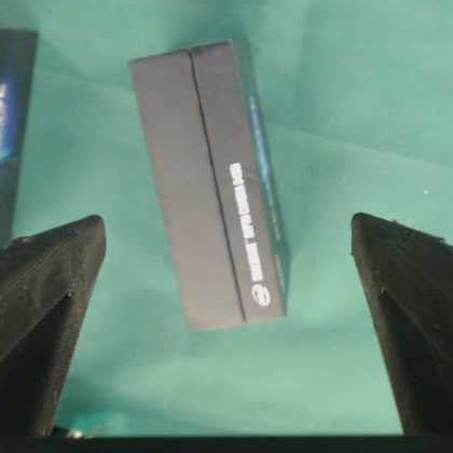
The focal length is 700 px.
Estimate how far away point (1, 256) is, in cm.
12.2
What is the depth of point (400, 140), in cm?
42.0
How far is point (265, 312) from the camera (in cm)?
35.6
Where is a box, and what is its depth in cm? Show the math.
Position in the image: (197, 103)
Edge pixels: (187, 48), (242, 322)
Size in the image = √((242 − 187)² + (322 − 48)²) = 279 px
Actual size ≈ 13.9 cm
Depth = focal length × actual size ÷ size in the image = 700 × 13.9 ÷ 279 = 34.9 cm
